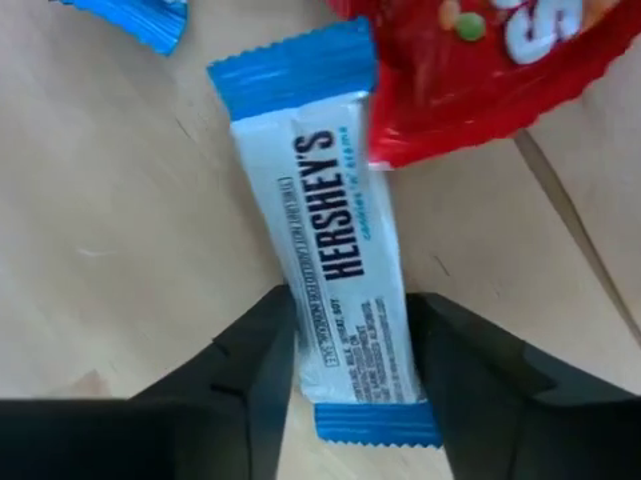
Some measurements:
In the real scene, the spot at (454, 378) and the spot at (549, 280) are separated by 3.7 centimetres, point to point.
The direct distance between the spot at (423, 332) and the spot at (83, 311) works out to 10.0 centimetres.
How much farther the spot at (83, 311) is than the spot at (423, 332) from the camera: 3.7 centimetres.
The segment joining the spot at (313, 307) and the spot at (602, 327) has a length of 6.7 centimetres.
